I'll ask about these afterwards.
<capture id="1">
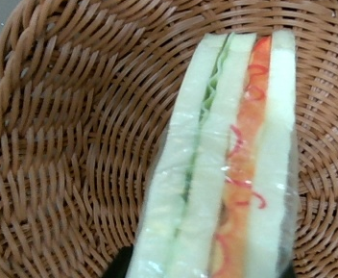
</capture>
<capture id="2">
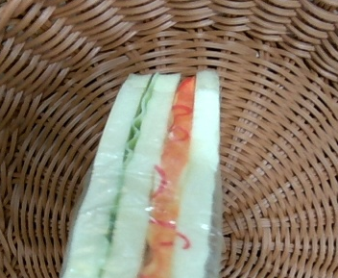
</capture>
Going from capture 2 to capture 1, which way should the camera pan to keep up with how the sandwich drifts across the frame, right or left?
right
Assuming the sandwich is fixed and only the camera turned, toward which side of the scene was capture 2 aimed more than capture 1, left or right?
right
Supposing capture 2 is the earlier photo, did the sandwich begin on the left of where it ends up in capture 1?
yes
